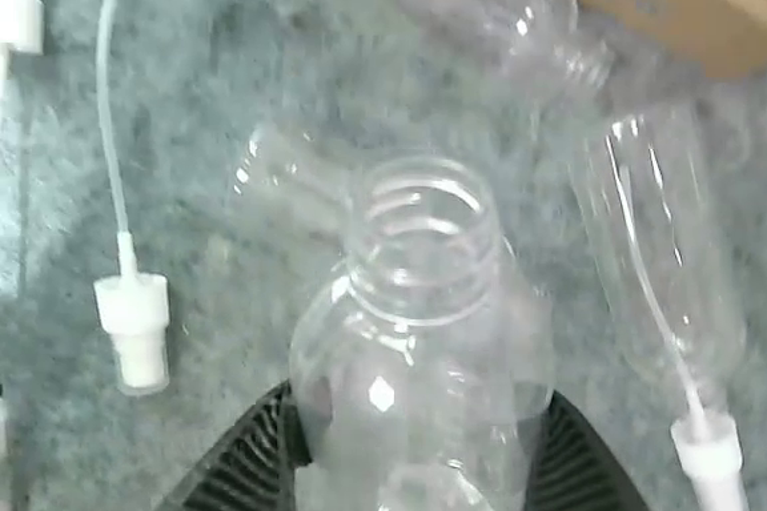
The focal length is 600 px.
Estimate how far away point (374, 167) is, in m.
0.218
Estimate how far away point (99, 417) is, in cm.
23.6
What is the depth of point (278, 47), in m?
0.210
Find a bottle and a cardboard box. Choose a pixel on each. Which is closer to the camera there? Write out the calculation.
Bottle: pixel (637, 168), depth ≈ 21.9 cm
Cardboard box: pixel (733, 25), depth ≈ 17.7 cm
Comparison: 17.7 < 21.9
Closer: cardboard box
